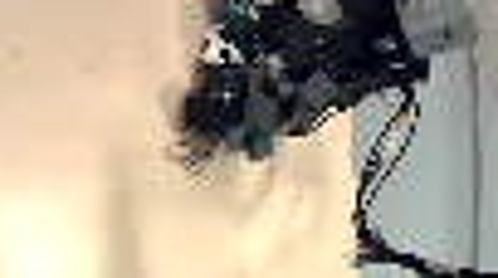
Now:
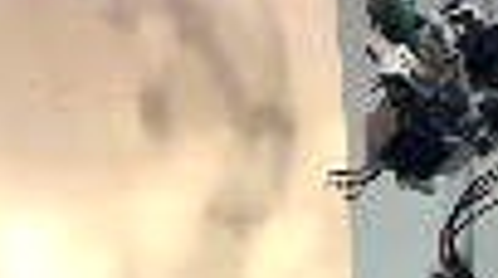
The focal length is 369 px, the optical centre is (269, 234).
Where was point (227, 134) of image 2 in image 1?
hidden
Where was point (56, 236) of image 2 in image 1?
[47, 222]
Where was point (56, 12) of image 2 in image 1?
out of view
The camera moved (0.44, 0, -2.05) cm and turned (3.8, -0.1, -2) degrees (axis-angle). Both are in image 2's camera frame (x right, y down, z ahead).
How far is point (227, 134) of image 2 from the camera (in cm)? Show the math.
Same point in image 1: hidden, so can't triangulate
Depth ≈ 48.8 cm
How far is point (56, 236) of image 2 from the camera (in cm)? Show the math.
Same point in image 1: (47, 222)
Lens distortion: too large to triangulate
Depth ≈ 32.9 cm
